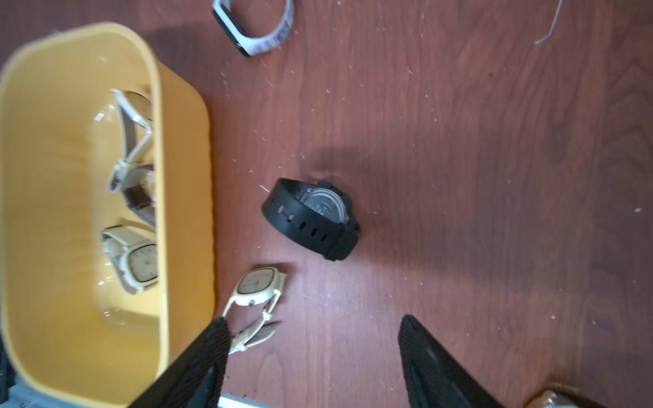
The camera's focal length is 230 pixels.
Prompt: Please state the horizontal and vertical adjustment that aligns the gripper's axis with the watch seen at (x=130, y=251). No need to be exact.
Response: 154 mm left and 32 mm down

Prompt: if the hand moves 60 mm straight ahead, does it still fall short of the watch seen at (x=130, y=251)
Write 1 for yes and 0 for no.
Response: 1

